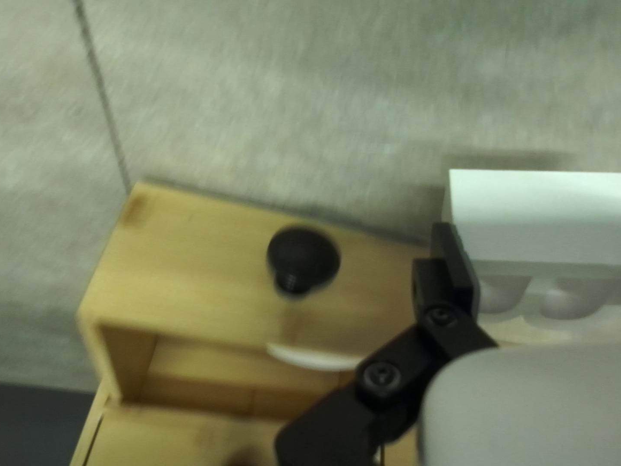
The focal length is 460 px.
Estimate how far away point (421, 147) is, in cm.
19.5
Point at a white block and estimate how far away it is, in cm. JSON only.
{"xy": [549, 224], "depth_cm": 15.6}
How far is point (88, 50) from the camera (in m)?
0.162
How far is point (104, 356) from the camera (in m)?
0.204
